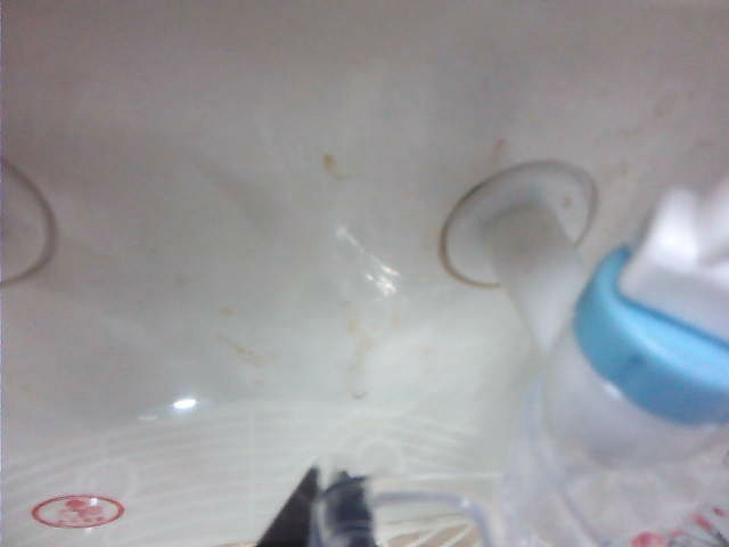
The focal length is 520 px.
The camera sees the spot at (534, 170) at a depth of 98 mm.
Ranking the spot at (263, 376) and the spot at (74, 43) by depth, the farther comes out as the spot at (263, 376).
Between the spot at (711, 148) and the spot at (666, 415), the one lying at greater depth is the spot at (711, 148).
